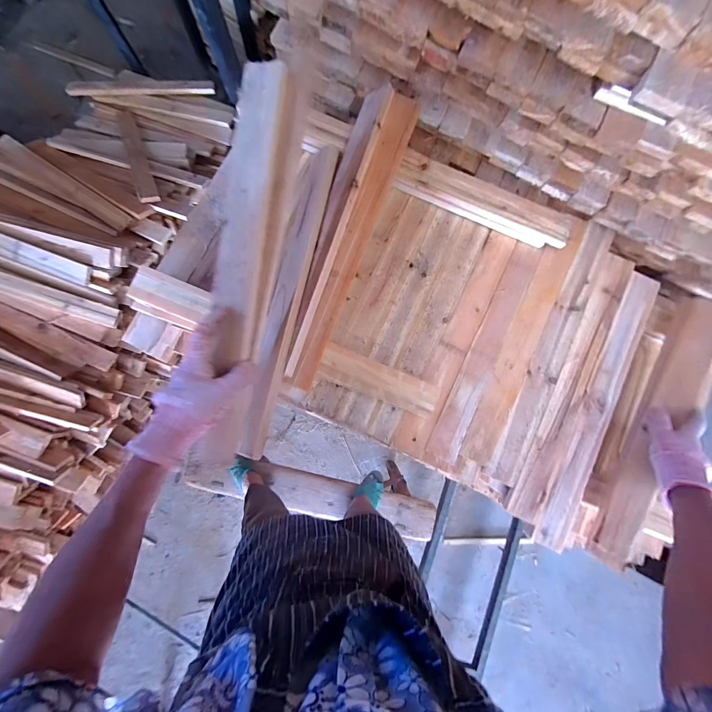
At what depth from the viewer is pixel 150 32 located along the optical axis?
173.2cm

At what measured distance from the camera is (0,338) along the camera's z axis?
33.07 inches

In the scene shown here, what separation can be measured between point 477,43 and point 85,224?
3.509ft

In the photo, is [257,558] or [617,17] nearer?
[617,17]

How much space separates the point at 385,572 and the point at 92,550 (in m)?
0.449

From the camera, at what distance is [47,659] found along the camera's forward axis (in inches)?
10.00

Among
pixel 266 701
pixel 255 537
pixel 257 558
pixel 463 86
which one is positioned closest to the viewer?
pixel 266 701

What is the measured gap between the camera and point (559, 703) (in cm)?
150.1

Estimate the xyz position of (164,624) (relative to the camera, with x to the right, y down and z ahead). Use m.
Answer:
(-0.878, 1.232, 1.481)

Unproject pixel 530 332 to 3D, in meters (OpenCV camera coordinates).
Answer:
(0.302, -0.040, 0.559)

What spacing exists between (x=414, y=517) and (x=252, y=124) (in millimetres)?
1324

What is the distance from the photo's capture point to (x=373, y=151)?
503mm

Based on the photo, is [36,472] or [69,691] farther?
[36,472]

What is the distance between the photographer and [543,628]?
5.249ft

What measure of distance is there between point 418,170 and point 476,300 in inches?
9.57

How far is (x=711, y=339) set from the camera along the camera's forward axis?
52.4 cm

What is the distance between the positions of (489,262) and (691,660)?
531 millimetres

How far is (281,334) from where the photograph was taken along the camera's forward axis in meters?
0.464

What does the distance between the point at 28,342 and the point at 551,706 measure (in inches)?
98.87

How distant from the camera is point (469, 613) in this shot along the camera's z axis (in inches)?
63.91

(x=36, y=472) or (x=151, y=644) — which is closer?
(x=36, y=472)

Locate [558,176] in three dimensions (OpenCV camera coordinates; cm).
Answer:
(34.0, -30.0, 54.0)

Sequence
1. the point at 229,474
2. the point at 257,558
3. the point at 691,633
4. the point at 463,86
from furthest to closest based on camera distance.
the point at 229,474 > the point at 257,558 > the point at 463,86 > the point at 691,633
